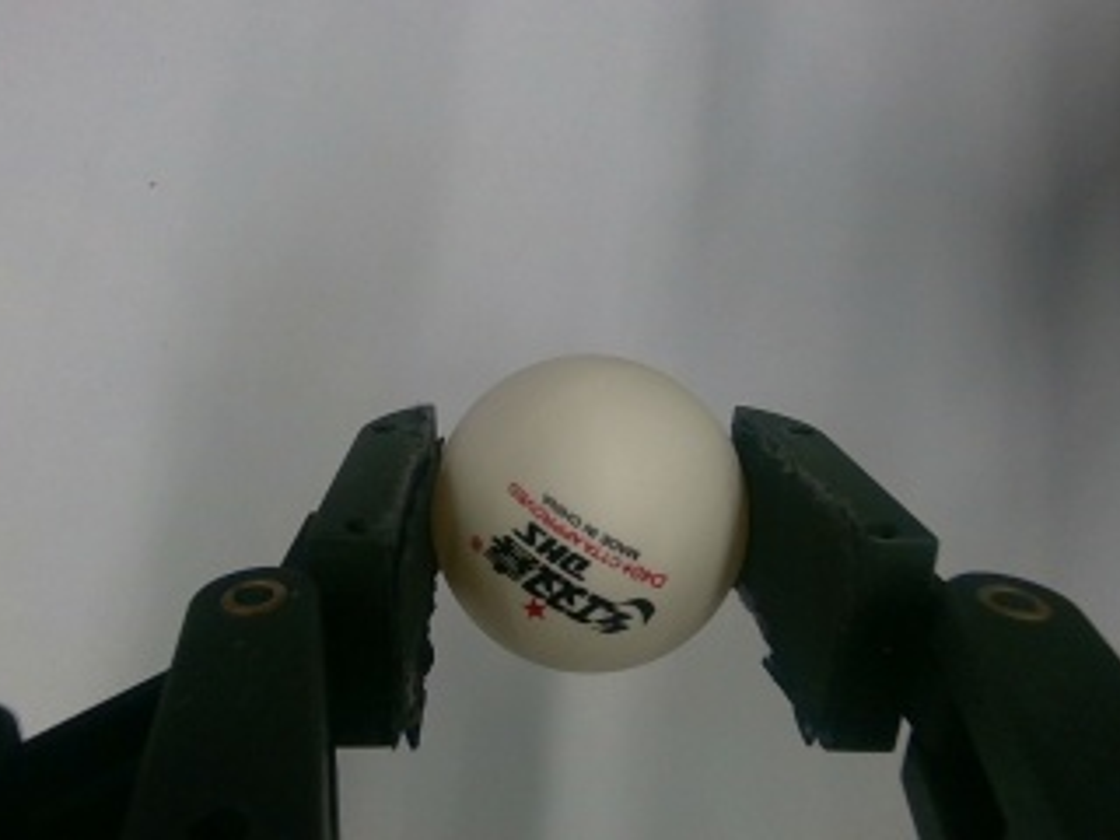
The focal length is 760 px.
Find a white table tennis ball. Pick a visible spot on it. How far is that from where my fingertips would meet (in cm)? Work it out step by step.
Where the fingertips would meet: pixel (583, 470), depth ≈ 11.4 cm
White table tennis ball: pixel (586, 516), depth ≈ 7.3 cm
Ahead = object depth - fingertip depth = 7.3 - 11.4 = -4.1 cm
Right of the fingertips ≈ -0.3 cm
Down from the fingertips ≈ 0.2 cm
Total distance = sqrt(ahead^2 + right^2 + down^2) = sqrt((-4.1)^2 + (-0.3)^2 + 0.2^2) = 4.1 cm
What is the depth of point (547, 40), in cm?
20.9
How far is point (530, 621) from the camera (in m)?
0.08
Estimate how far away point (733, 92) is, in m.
0.20
